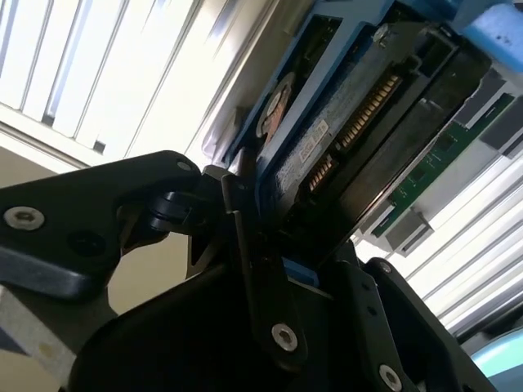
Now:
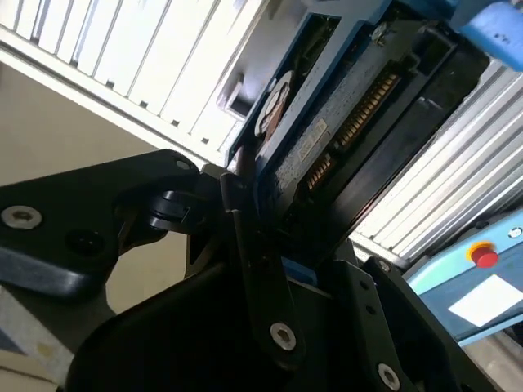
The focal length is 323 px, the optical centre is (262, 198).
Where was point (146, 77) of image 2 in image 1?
[99, 110]
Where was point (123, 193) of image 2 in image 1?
on the gripper
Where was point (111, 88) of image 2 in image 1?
[50, 126]
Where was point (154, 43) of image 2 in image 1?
[108, 63]
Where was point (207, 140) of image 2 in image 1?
hidden
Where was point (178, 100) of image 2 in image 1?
[148, 143]
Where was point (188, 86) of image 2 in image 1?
[161, 123]
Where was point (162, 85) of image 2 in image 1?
[123, 122]
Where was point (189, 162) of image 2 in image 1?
on the gripper
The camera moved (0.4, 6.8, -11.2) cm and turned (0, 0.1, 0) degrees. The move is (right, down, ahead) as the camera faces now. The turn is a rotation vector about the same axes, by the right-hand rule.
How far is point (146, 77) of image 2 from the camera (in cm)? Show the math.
In image 1: (99, 110)
Lens distortion: small
Without the rotation = (99, 110) rotated by (0, -0.1, 0) degrees = (98, 110)
Parallax in x = 98 - 146 = -48 px
Pixels from centre = 98 - 262 = -164 px
Depth = (focal length * move right - pixels from centre * move ahead) / parallax = (323 * 0.4 - (-164) * (-11.2)) / (-48) = (129.2 - 1836.8) / (-48) = -1707.6 / (-48) = 35.6 cm
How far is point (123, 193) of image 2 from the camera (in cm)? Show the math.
In image 1: it moves with the camera, so can't triangulate
Depth by eye: about 8.2 cm
